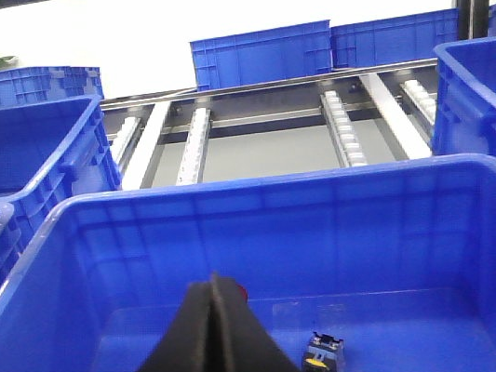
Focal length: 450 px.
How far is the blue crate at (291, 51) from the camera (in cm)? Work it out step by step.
Real size ≈ 40.4 cm
Edge pixels: (194, 67), (329, 46)
Size in pixels = √((329 - 194)² + (67 - 46)²) = 137 px
Distance = focal length × real size / size in pixels = 450 × 40.4 / 137 = 132.7 cm
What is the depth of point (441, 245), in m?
0.460
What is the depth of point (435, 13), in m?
1.546
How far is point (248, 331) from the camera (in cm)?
8.7
